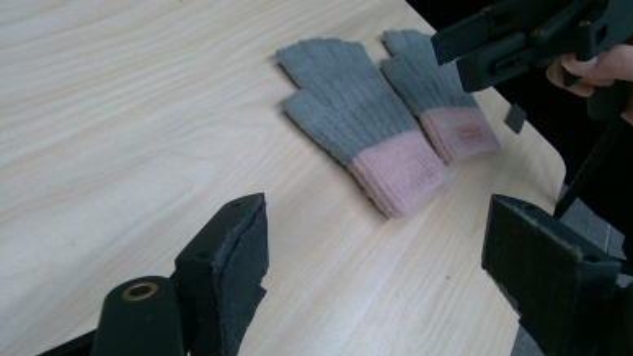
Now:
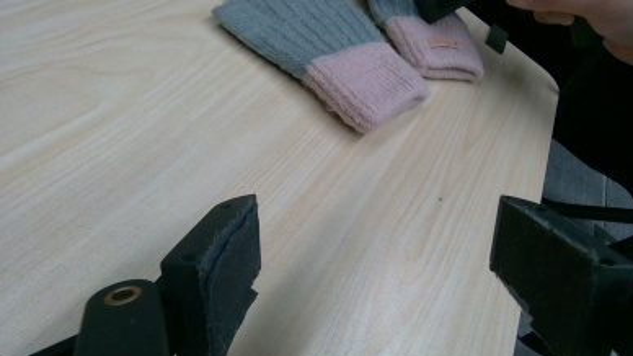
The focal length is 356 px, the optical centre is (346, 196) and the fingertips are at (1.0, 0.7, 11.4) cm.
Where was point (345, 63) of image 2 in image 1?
[383, 155]
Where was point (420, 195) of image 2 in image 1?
[431, 272]
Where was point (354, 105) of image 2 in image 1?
[388, 197]
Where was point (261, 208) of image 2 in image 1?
[308, 281]
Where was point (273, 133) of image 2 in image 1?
[320, 213]
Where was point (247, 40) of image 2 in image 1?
[306, 129]
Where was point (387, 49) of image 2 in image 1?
[419, 139]
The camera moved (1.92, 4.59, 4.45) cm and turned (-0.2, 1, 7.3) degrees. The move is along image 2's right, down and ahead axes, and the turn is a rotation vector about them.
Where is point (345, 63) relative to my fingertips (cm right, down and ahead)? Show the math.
In image 1: (383, 155)
Lens distortion: small
With the camera's turn undone = (383, 155) rotated by (0.2, -1, -7.3) degrees = (371, 150)
Parallax in y = 150 − 63 = 87 px
Pixels from centre = 150 − 196 = -46 px
Depth = (focal length × move down − pixels from centre × move ahead) / parallax = (356 × 4.59 − (-46) × 4.45) / 87 = (1634.04 − (-204.7)) / 87 = 1838.74 / 87 = 21.1 cm
Right of the camera = (x − centre x) × depth / focal length = (345 − 346) × 21.1 / 356 = -0.1 cm
Down from the camera = (y − centre y) × depth / focal length = (63 − 196) × 21.1 / 356 = -7.9 cm
From the fingertips = (right, down, depth) − fingertips = (-0.1, -7.9, 21.1) − (1.0, 0.7, 11.4) = (-1.1, -8.6, 9.7) cm
Is that point where the fingertips would close? no
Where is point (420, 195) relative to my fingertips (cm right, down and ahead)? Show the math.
In image 1: (431, 272)
Lens distortion: small
With the camera's turn undone = (431, 272) rotated by (0.2, -1, -7.3) degrees = (433, 259)
Parallax in y = 259 − 195 = 64 px
Pixels from centre = 259 − 196 = 63 px
Depth = (focal length × move down − pixels from centre × move ahead) / parallax = (356 × 4.59 − 63 × 4.45) / 64 = (1634.04 − 280.35) / 64 = 1353.69 / 64 = 21.2 cm
Right of the camera = (x − centre x) × depth / focal length = (420 − 346) × 21.2 / 356 = 4.4 cm
Down from the camera = (y − centre y) × depth / focal length = (195 − 196) × 21.2 / 356 = -0.1 cm
From the fingertips = (right, down, depth) − fingertips = (4.4, -0.1, 21.2) − (1.0, 0.7, 11.4) = (3.4, -0.8, 9.8) cm
Is that point where the fingertips would close? no
